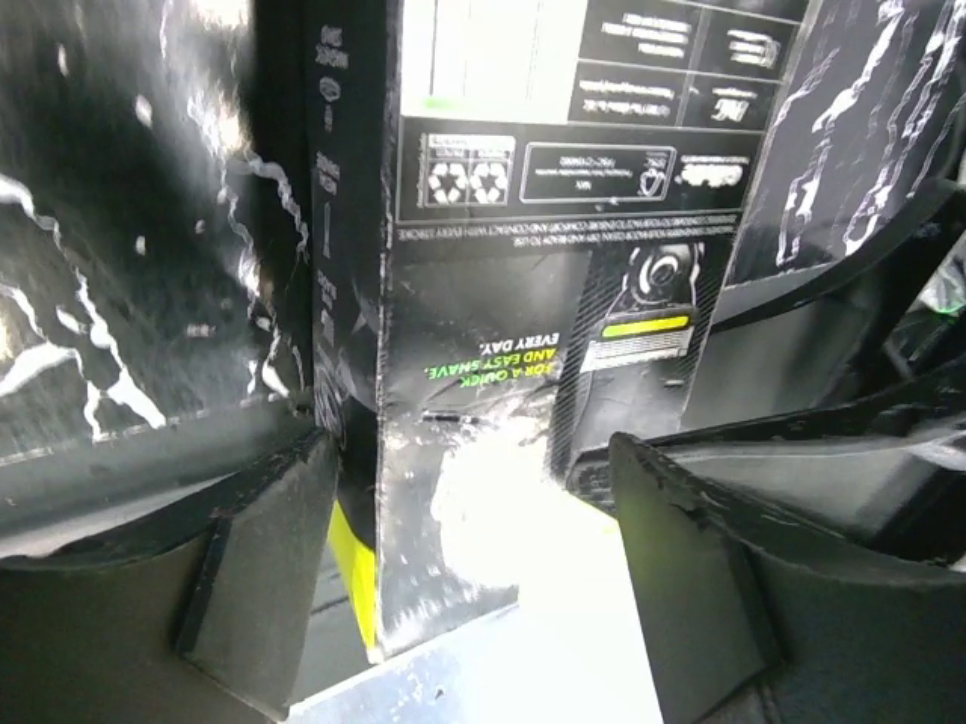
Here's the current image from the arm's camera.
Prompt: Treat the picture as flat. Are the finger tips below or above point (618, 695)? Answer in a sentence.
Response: The finger tips appear above point (618, 695) in the picture.

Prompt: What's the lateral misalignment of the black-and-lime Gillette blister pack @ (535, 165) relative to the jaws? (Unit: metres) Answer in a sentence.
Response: The horizontal offset in the image from the tool tip to the black-and-lime Gillette blister pack @ (535, 165) is 0.012 m right.

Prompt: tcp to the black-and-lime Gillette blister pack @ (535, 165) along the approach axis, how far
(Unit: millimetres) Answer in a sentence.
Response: For the fingertips to be even with the black-and-lime Gillette blister pack @ (535, 165), the arm must advance 25 mm.

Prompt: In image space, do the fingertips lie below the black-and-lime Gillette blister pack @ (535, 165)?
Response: Yes.

